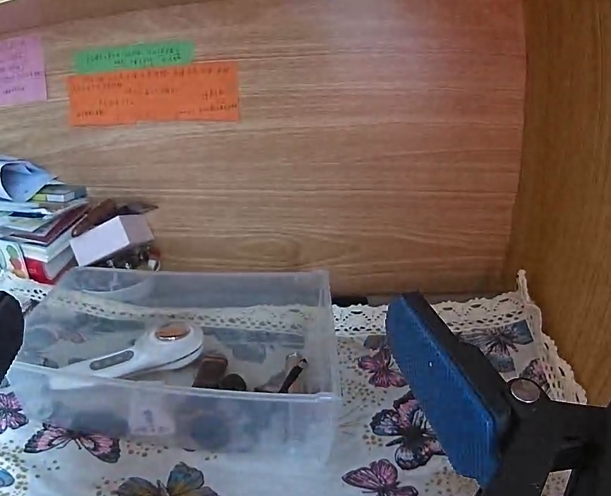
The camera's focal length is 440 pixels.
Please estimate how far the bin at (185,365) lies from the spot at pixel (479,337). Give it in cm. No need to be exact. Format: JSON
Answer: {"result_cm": 28}
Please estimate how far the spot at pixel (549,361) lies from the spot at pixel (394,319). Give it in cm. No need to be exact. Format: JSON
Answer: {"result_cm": 31}
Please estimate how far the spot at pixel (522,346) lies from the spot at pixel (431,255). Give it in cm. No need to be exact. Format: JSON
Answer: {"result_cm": 16}
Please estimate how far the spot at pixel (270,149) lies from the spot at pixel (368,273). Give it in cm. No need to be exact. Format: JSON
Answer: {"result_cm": 18}
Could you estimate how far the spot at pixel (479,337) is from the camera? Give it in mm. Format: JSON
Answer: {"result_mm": 404}
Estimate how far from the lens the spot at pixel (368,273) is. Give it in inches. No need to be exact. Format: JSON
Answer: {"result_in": 20}
